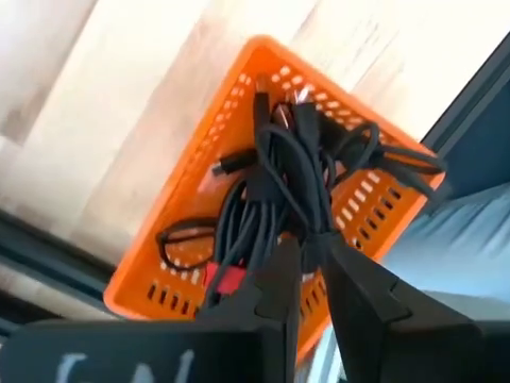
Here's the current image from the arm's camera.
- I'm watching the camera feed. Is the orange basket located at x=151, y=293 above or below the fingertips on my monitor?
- In the picture, the orange basket located at x=151, y=293 is below the fingertips.
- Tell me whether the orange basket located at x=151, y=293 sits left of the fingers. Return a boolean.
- True
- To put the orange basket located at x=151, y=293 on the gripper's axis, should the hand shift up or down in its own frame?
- You'd move down.
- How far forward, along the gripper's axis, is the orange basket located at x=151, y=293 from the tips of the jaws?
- Still 7 cm.
